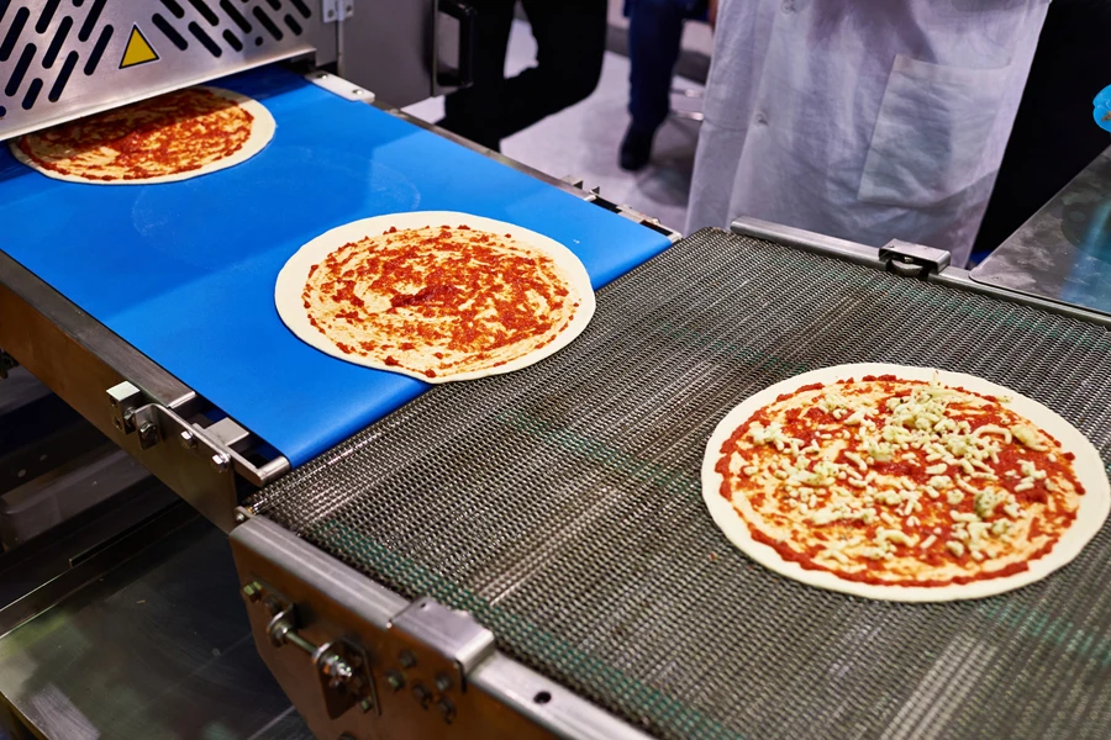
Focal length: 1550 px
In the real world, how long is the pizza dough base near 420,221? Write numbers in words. Thirty centimetres.
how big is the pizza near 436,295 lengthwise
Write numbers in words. Twenty-nine centimetres.
